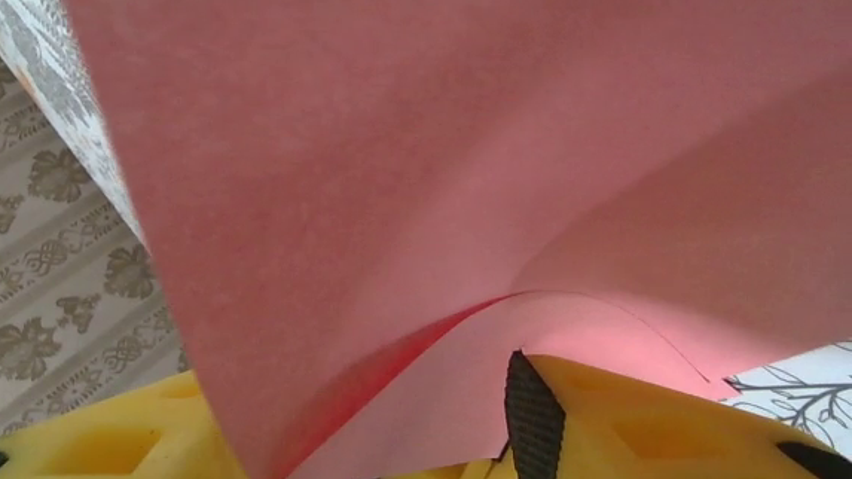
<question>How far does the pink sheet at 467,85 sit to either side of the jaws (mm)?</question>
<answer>Right by 7 mm.</answer>
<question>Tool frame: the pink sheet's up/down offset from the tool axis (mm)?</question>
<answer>Up by 54 mm.</answer>
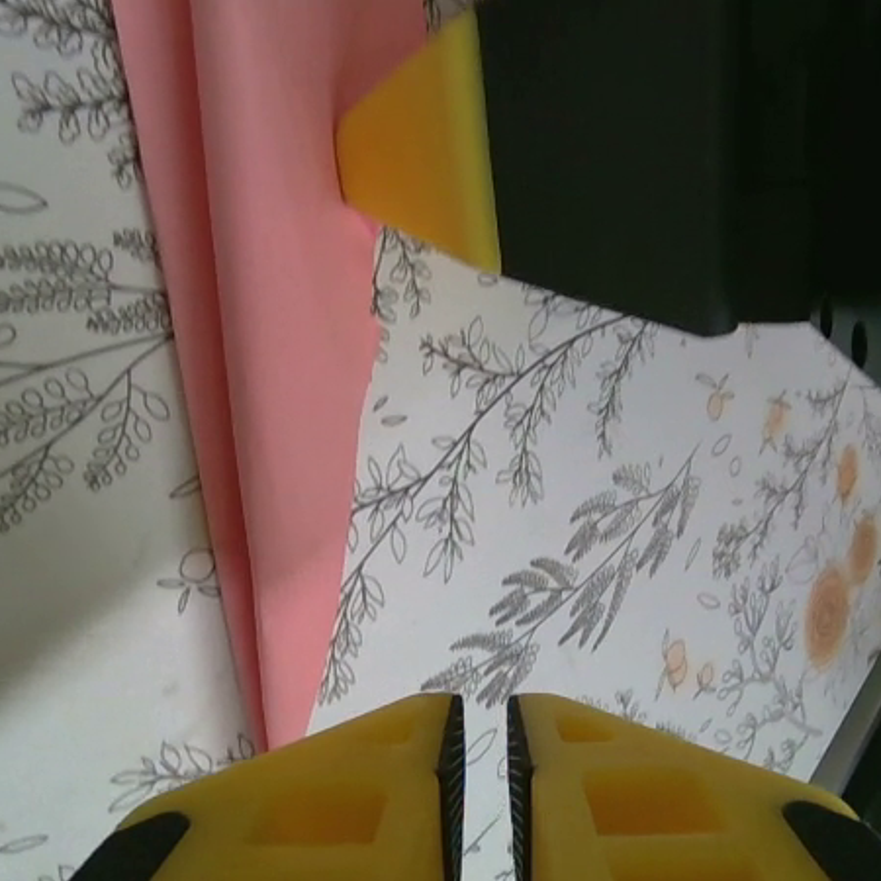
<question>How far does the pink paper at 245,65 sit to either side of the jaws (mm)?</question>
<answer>Left by 36 mm.</answer>
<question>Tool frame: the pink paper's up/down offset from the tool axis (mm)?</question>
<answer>Up by 74 mm.</answer>
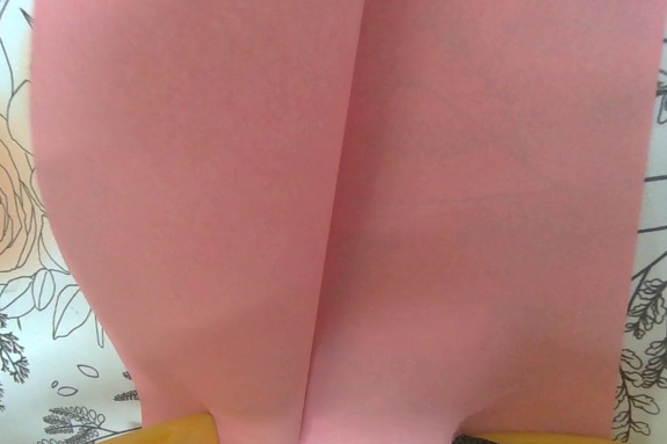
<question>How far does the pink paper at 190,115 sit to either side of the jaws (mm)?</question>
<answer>Left by 27 mm.</answer>
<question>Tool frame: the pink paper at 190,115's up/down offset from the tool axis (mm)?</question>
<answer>Up by 62 mm.</answer>
